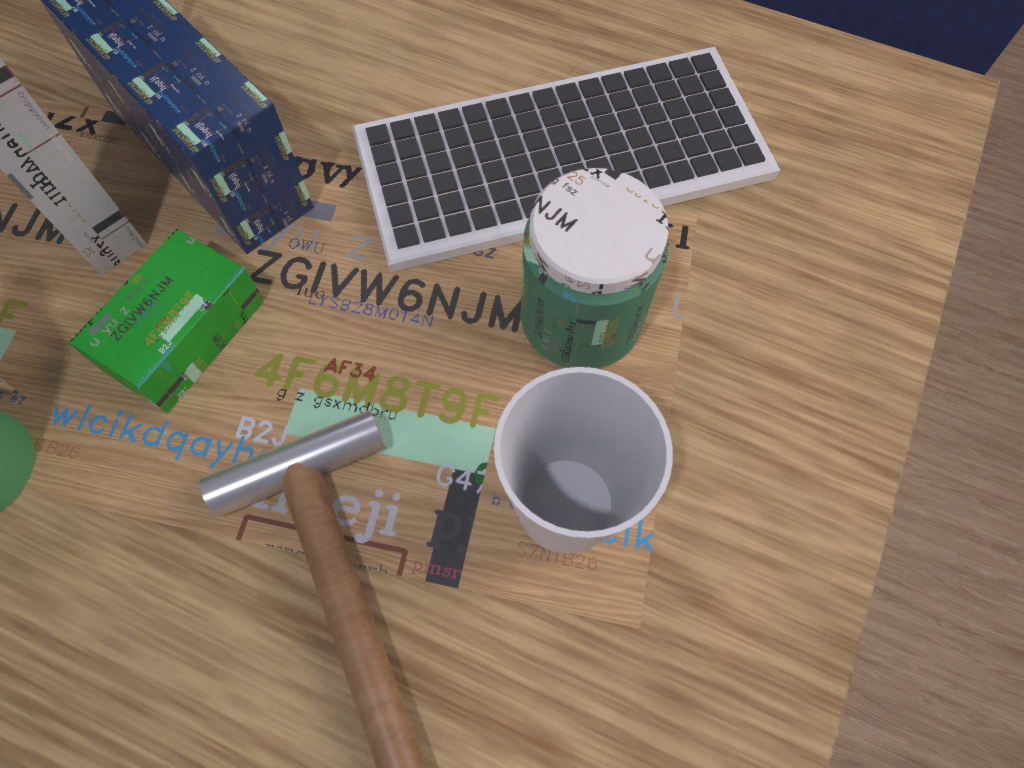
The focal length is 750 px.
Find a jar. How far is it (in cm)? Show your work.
Pixel: (591, 266)
Edge pixels: (522, 265), (662, 270)
Apparent span = sqrt((662 - 522)^2 + (270 - 265)^2) = 140 px
Physical span: about 8.0 cm
Distance from the camera = focal length * physical span / apparent span = 750 * 8.0 / 140 = 42.9 cm
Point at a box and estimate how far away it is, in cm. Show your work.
Pixel: (170, 320)
Edge pixels: (116, 380), (222, 255)
Apparent span = sqrt((222 - 116)^2 + (380 - 255)^2) = 164 px
Physical span: about 10.3 cm
Distance from the camera = focal length * physical span / apparent span = 750 * 10.3 / 164 = 47.1 cm
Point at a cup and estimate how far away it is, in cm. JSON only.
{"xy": [581, 457], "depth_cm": 47.4}
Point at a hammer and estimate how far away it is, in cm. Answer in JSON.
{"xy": [330, 567], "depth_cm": 43.4}
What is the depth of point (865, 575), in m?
0.460
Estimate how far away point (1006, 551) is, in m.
1.408
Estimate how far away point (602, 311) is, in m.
0.430
